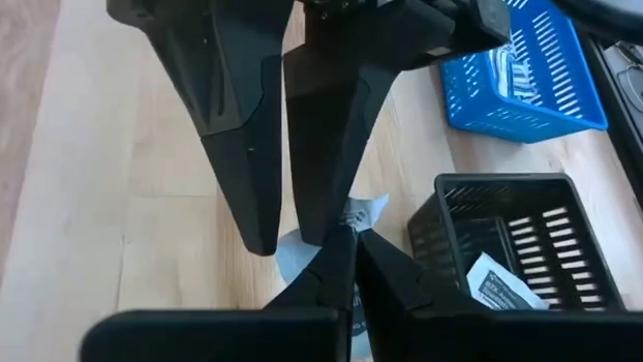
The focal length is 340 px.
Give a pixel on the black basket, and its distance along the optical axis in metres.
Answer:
[488, 191], 0.205 metres

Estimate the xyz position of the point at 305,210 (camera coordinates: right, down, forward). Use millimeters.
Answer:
(-5, 9, 106)

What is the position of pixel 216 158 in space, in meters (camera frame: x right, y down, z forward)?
(-0.028, -0.006, 0.090)

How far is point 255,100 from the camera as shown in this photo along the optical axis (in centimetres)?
8.3

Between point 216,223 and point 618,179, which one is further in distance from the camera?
point 618,179

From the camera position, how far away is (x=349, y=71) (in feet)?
0.332

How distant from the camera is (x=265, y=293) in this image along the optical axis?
7.05 inches

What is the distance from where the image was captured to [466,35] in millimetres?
128

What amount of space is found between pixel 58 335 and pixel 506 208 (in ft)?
0.866

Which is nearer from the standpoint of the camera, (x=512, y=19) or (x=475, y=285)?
(x=475, y=285)

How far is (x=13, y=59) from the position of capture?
0.175 meters

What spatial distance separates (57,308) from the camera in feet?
0.479

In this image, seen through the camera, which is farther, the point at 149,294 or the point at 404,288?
the point at 149,294

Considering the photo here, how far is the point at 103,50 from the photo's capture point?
19.4 centimetres

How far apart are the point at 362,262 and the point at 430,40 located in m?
0.074

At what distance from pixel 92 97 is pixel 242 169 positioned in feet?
0.484

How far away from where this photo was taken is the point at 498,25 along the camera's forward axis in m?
0.125

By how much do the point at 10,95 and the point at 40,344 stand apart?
12.2 cm
